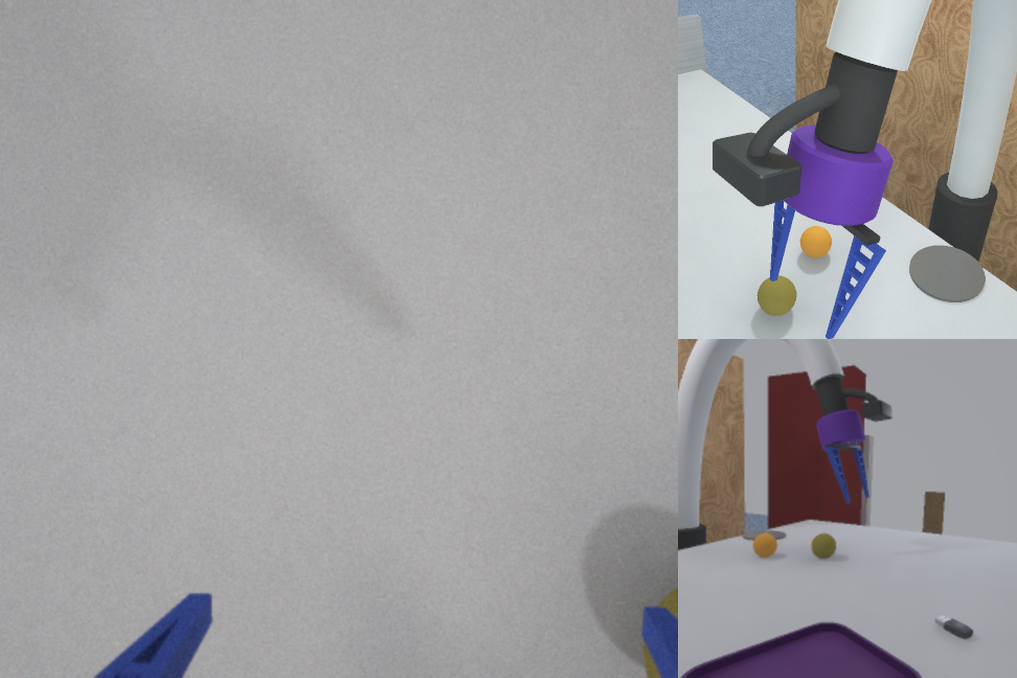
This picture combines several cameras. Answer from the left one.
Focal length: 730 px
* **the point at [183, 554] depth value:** 244 millimeters
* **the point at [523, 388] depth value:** 231 millimeters
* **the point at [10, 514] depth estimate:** 256 millimeters
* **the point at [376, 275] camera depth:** 244 millimeters
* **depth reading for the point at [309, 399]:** 243 millimeters
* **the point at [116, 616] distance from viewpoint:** 245 millimeters
